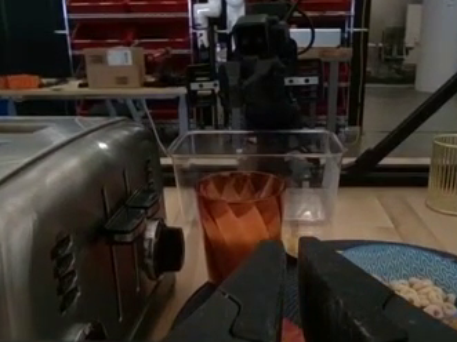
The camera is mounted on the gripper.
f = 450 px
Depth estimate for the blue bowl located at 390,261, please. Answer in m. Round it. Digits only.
0.4
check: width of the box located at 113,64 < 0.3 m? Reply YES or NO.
YES
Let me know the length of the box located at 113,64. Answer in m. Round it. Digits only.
0.4
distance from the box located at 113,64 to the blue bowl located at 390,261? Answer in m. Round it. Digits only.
2.7
